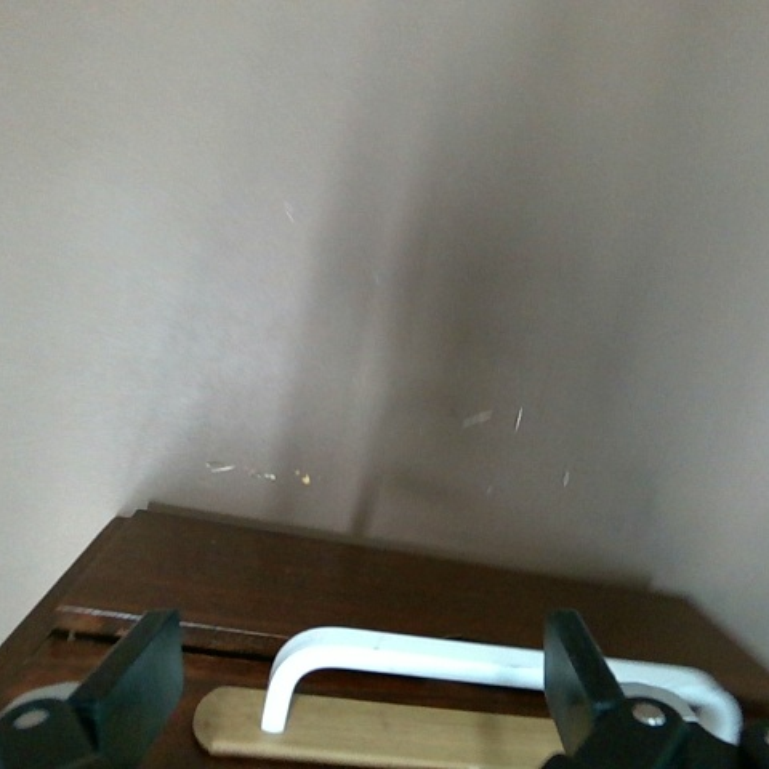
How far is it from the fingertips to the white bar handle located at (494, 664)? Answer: About 5.9 cm
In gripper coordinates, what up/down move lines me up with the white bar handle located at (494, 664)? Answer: Down 2.9 cm
